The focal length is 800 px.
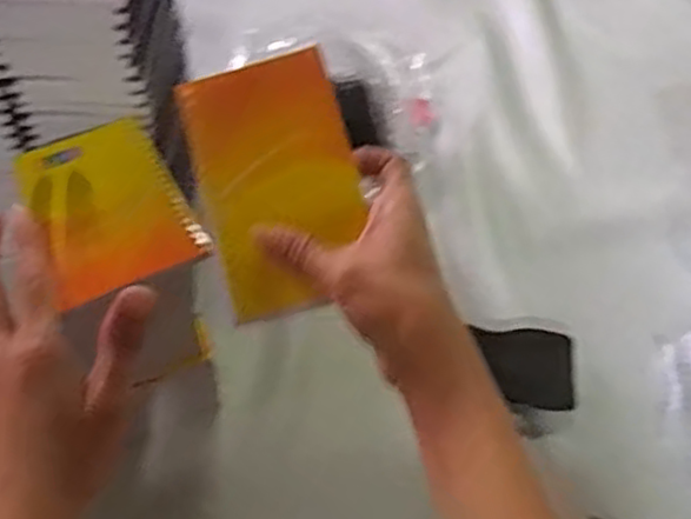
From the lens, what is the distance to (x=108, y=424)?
0.35 meters

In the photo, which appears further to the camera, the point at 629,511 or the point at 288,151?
the point at 629,511

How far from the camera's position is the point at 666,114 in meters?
0.76

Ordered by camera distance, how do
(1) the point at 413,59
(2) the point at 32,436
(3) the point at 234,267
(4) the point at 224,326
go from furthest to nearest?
1. (1) the point at 413,59
2. (4) the point at 224,326
3. (3) the point at 234,267
4. (2) the point at 32,436

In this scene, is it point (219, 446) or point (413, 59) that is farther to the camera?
point (413, 59)

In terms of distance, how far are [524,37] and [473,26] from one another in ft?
0.17

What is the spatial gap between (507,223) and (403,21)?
293 mm

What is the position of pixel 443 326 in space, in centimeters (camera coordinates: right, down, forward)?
(4.3, 2.9, 36.3)

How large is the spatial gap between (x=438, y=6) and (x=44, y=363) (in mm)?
650

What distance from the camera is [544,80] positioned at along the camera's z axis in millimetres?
784

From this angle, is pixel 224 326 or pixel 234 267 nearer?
pixel 234 267

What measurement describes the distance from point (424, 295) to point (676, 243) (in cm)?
35.8

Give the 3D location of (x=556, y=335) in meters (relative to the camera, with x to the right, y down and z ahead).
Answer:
(0.149, 0.053, 0.593)

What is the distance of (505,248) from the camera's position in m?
0.65

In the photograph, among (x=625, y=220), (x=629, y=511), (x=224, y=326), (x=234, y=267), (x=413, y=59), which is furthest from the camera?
(x=413, y=59)

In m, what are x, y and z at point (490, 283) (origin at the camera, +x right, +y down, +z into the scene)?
(0.110, 0.017, 0.632)

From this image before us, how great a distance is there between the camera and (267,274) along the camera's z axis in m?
0.40

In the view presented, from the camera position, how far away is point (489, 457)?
0.36 meters

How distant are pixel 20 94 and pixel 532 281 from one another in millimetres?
394

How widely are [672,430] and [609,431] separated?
44 mm

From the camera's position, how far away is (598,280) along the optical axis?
24.54 inches

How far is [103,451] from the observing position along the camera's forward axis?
354 millimetres

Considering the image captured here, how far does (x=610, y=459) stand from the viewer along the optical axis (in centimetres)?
54.4
